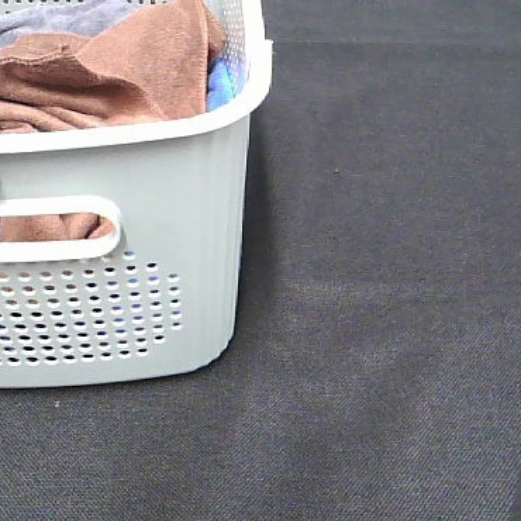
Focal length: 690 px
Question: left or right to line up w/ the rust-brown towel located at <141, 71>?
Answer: left

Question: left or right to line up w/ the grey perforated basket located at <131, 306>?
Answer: left

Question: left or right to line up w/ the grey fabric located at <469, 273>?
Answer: right

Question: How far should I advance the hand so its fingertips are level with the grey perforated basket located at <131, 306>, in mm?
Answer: about 240 millimetres

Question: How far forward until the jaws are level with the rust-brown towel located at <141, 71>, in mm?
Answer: about 429 millimetres

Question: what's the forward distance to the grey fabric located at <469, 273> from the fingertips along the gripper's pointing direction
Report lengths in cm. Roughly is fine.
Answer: about 37 centimetres

